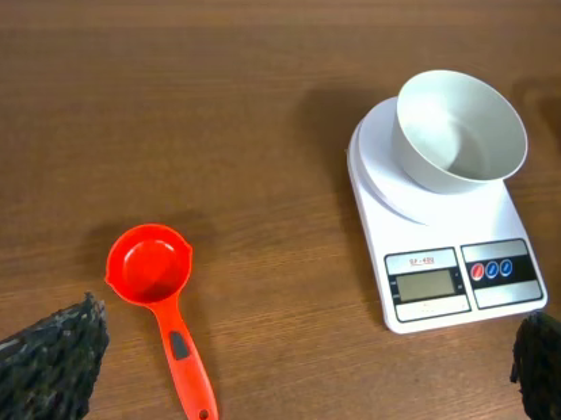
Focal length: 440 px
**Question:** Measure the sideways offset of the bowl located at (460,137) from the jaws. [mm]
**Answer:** That's 137mm to the right.

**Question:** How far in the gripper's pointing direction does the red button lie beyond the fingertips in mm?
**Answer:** Around 238mm to go.

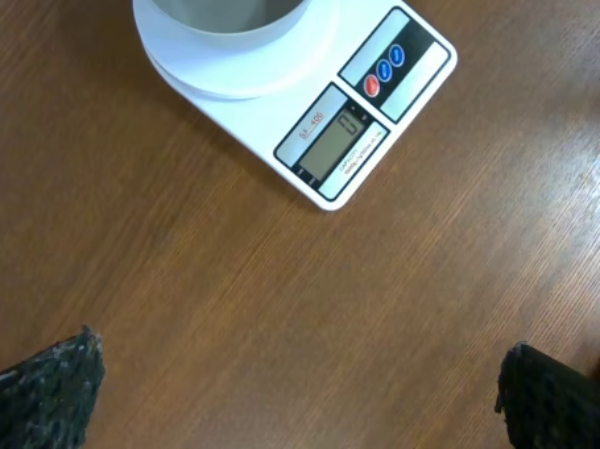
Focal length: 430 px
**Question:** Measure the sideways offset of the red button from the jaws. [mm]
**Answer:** That's 47mm to the right.

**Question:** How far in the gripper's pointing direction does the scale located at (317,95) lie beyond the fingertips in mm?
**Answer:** Around 239mm to go.

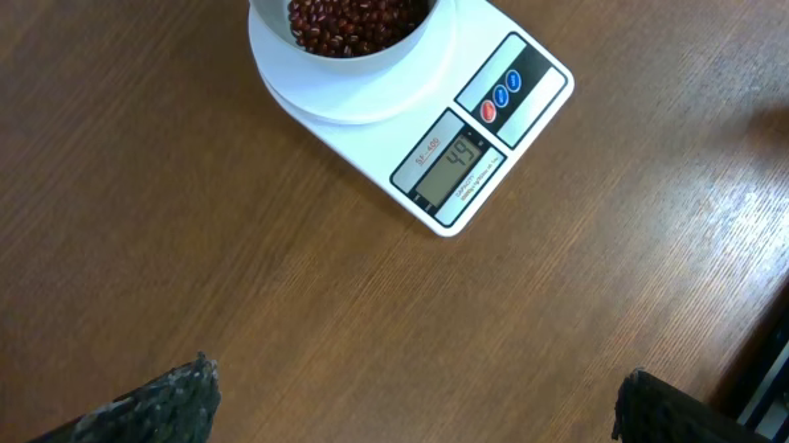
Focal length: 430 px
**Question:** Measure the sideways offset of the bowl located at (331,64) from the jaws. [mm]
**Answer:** That's 53mm to the left.

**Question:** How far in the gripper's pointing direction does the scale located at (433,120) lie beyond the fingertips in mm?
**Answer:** Around 239mm to go.

